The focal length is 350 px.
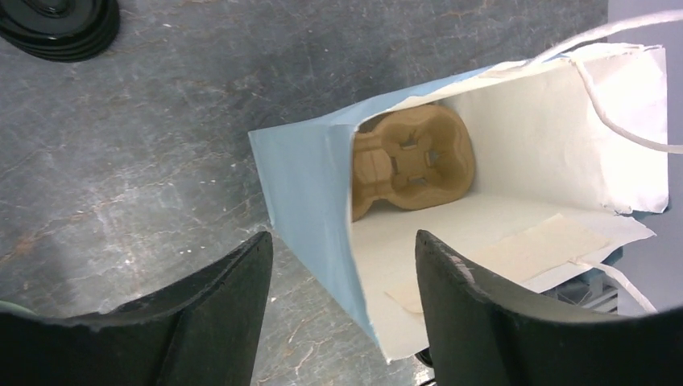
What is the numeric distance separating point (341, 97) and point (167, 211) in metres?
0.226

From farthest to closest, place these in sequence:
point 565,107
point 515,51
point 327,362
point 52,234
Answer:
point 515,51 > point 327,362 > point 52,234 > point 565,107

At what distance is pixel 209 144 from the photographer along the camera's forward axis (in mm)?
358

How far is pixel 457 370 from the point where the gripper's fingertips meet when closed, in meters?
0.070

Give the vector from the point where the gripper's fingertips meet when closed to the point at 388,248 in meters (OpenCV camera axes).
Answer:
(0.036, 0.026, 0.136)

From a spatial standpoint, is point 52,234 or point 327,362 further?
point 327,362

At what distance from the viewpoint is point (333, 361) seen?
0.456 m

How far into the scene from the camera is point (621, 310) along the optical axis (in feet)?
2.348

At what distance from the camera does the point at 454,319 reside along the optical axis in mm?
94

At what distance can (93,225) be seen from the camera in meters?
0.326

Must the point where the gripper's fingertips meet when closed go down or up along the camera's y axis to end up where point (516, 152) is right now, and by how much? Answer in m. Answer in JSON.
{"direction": "up", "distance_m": 0.057}

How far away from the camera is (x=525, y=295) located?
80 millimetres

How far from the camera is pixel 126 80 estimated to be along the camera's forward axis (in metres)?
0.321

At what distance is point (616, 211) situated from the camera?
0.827 feet

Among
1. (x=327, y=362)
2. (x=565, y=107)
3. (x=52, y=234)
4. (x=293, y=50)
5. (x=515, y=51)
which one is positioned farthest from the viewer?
(x=515, y=51)

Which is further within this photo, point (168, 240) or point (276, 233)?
point (276, 233)

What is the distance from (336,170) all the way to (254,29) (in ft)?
0.920

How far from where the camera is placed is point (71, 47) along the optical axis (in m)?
0.278

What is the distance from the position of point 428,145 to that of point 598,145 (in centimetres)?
18.1

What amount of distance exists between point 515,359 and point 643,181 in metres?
0.251

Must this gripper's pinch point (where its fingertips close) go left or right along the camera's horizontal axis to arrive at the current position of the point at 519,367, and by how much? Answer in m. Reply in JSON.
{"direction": "right", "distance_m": 0.032}

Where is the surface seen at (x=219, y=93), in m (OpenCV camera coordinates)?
(-0.131, -0.103, 0.355)

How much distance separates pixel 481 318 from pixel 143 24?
377mm

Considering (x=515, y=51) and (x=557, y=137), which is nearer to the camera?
(x=557, y=137)

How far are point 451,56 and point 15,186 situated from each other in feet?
1.614

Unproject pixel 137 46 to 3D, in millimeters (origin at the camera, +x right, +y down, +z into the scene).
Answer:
(-195, -138, 321)

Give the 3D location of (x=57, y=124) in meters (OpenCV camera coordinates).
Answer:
(-0.256, -0.062, 0.305)
